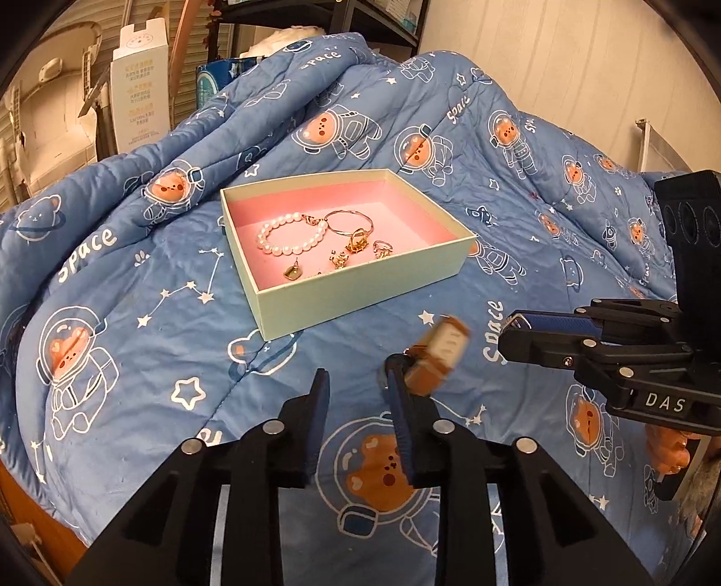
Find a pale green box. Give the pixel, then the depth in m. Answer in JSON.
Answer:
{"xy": [361, 293], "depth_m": 0.201}

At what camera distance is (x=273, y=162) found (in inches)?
11.77

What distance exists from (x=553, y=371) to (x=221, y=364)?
0.888ft

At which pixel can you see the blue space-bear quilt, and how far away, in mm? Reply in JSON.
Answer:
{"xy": [135, 338], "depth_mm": 148}

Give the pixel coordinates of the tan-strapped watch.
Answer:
[435,356]

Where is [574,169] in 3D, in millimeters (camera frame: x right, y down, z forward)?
(447, -280, 395)

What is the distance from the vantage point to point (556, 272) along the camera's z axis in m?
0.31

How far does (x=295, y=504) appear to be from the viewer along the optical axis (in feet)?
0.37

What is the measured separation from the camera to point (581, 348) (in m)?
0.10

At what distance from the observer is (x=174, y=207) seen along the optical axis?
0.24 m

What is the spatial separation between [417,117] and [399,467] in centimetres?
41.4

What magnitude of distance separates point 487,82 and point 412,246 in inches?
14.61

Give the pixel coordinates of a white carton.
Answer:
(140, 99)

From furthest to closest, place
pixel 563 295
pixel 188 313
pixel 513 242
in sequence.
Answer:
pixel 513 242 > pixel 563 295 > pixel 188 313

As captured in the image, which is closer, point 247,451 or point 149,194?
point 247,451

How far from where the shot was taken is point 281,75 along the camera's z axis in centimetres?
31.9

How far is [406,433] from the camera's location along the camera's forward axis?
0.08m

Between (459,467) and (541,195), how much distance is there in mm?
567

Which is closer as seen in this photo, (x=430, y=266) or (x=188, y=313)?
(x=188, y=313)

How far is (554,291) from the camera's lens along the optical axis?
11.23 inches

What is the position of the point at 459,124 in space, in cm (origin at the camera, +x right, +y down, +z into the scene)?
(16.1, -28.9, 35.8)

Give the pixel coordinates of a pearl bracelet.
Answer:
(291, 235)
